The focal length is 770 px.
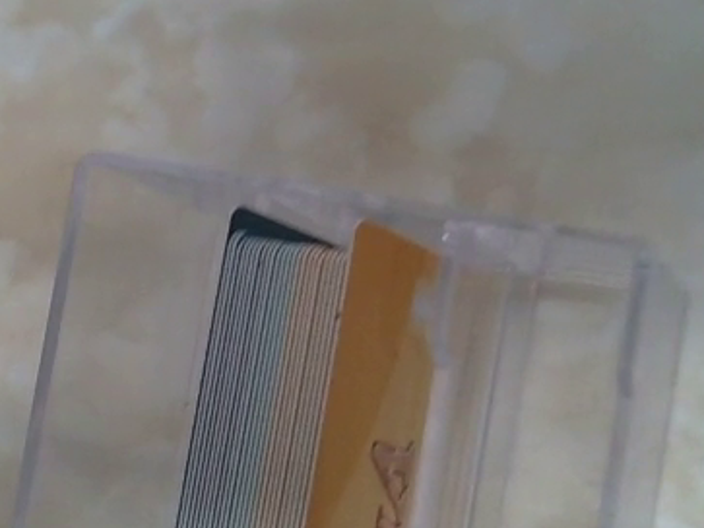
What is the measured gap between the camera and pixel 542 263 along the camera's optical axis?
0.604ft

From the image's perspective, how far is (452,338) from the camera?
0.184 metres

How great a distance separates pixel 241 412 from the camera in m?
0.118

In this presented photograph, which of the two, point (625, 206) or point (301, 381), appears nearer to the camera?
point (301, 381)

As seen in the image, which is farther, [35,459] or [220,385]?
[35,459]

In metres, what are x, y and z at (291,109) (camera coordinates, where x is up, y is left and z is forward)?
(0.039, 0.016, 0.198)

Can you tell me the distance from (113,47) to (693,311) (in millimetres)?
160

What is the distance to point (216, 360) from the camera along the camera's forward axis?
0.119 metres

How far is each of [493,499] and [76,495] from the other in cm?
10.6

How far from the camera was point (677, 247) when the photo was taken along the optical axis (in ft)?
0.594

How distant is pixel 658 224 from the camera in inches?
7.18

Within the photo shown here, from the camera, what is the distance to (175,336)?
193mm

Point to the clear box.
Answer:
(96, 439)

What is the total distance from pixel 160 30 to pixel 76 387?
0.099 meters

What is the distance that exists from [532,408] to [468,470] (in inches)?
0.81

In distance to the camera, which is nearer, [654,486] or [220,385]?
[220,385]

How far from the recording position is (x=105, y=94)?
0.677ft

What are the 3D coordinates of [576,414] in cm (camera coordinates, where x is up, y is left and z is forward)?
(-3.4, -5.1, 17.8)
